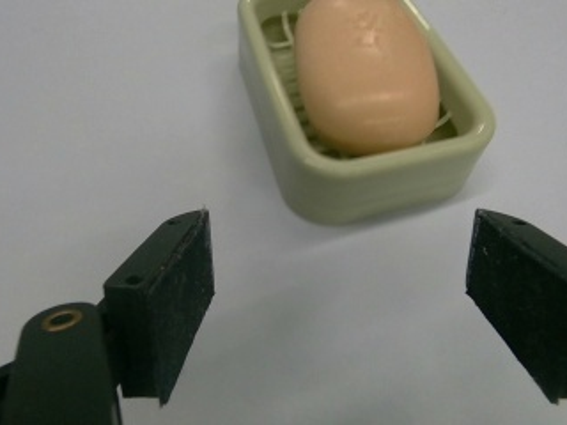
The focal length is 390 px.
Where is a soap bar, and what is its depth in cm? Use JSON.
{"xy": [364, 57], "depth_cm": 14.5}
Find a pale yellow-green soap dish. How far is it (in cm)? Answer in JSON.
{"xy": [339, 190], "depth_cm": 14.0}
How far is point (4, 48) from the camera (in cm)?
20.2
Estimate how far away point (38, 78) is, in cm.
19.1
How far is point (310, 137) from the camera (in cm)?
15.1
